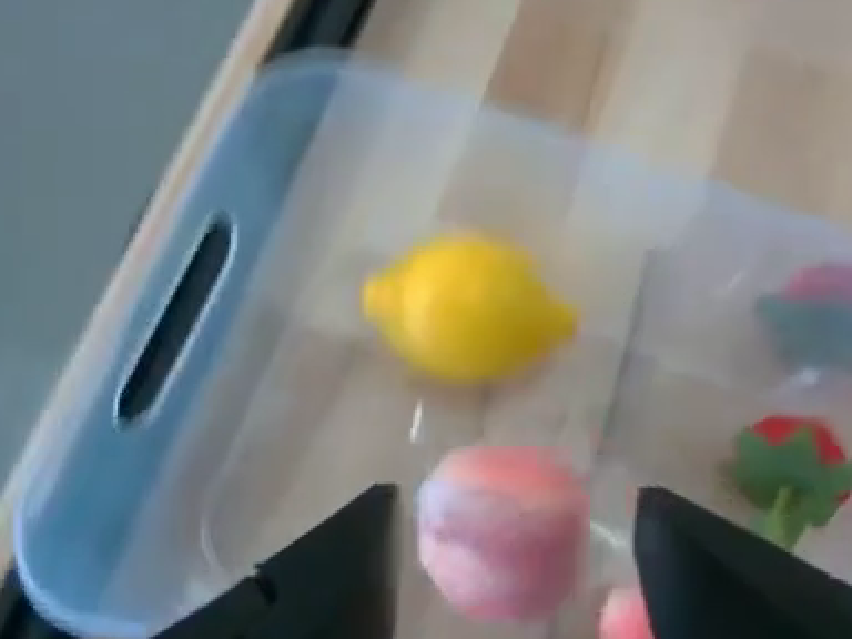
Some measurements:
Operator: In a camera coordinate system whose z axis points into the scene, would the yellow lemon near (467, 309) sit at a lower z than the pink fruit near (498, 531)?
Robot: No
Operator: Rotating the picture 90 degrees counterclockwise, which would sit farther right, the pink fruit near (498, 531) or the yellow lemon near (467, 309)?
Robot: The pink fruit
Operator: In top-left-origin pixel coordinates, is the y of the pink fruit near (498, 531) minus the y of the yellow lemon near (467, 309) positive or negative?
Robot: Positive
